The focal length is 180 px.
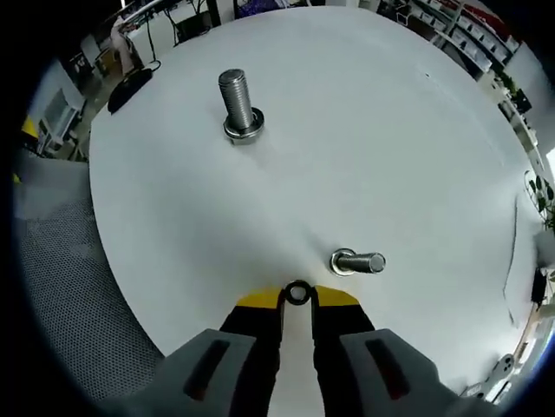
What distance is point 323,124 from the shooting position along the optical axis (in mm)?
161

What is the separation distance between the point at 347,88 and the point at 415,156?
0.114 metres

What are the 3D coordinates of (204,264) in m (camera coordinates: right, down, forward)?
(-0.065, 0.043, 0.125)

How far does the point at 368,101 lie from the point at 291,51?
0.149 metres

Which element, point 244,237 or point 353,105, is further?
point 353,105

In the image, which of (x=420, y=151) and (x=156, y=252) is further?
(x=420, y=151)

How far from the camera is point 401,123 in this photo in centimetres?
16.8

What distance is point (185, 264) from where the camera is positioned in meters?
0.124

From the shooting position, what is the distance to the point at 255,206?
138 mm

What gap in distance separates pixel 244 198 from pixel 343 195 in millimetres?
78

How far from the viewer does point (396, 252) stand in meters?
0.129

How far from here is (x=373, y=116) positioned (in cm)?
16.8

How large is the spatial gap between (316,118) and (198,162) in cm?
11.9

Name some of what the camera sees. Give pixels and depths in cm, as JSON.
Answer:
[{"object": "short bolt", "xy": [357, 261], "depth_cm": 8.2}, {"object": "larger threaded bolt", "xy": [238, 104], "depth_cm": 11.4}, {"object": "white table", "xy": [390, 130], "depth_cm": 16.4}, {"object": "washer", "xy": [297, 293], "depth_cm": 12.0}]

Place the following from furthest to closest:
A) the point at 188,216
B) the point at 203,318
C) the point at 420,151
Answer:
the point at 420,151 > the point at 188,216 > the point at 203,318

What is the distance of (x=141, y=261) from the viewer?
0.401ft

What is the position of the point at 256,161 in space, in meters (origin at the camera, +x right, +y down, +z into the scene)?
(-0.028, -0.039, 0.149)

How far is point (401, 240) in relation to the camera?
132mm
